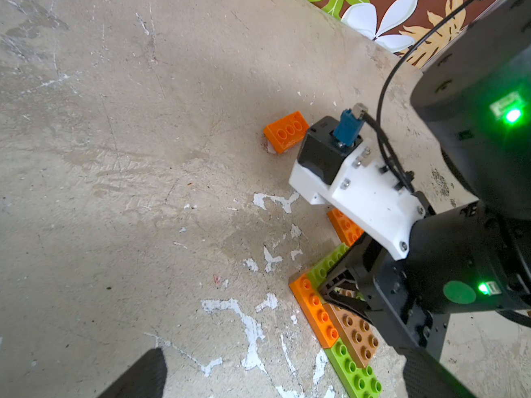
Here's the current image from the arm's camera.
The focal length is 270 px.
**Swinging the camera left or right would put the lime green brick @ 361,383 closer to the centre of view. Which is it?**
Right

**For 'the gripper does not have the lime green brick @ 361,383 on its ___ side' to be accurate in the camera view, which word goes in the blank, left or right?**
Left

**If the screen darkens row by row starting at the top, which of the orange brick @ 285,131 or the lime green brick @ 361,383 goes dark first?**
The orange brick

